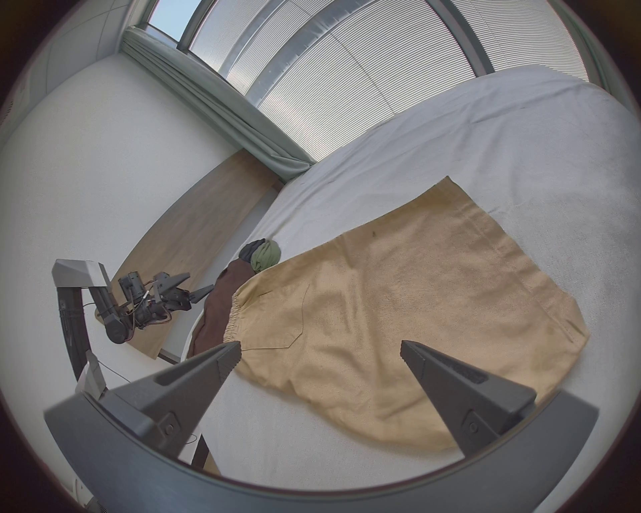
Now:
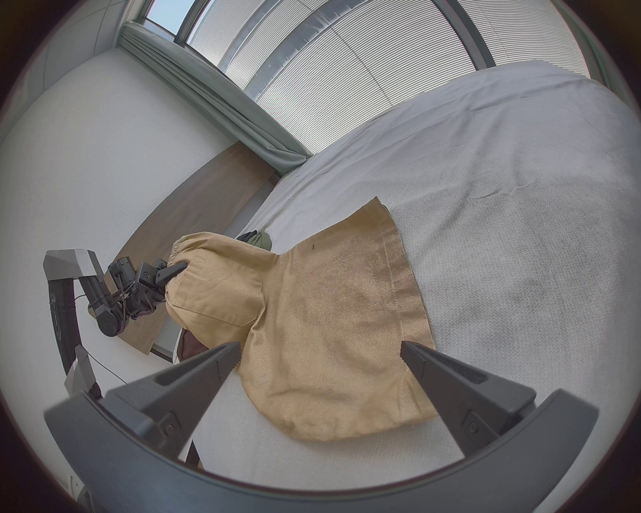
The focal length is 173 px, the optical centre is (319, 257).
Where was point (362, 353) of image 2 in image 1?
[375, 354]
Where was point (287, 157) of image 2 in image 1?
[291, 164]
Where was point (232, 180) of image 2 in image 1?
[237, 187]
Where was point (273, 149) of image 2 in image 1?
[277, 156]
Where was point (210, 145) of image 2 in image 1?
[214, 152]
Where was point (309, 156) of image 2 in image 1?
[313, 163]
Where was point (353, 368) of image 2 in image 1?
[367, 367]
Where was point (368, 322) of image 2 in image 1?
[379, 327]
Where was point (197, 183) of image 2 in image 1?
[203, 190]
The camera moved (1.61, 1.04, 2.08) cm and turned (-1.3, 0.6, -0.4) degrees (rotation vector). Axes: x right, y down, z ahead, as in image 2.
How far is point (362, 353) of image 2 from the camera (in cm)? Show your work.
In image 1: (375, 354)
Lens distortion: too large to triangulate
Estimated depth: about 13.6 cm
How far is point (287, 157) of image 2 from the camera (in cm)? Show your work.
In image 1: (291, 164)
Lens distortion: too large to triangulate
Estimated depth: about 114.0 cm
